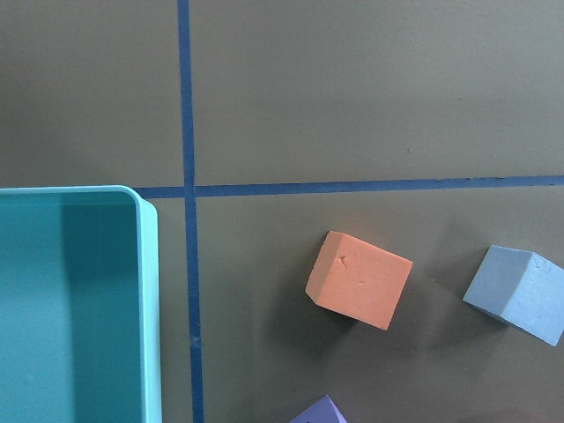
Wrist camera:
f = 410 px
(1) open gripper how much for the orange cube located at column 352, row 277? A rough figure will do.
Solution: Around 8 cm.
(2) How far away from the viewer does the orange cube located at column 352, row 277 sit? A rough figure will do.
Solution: Around 33 cm.
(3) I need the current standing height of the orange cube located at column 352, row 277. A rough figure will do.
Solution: Around 6 cm.
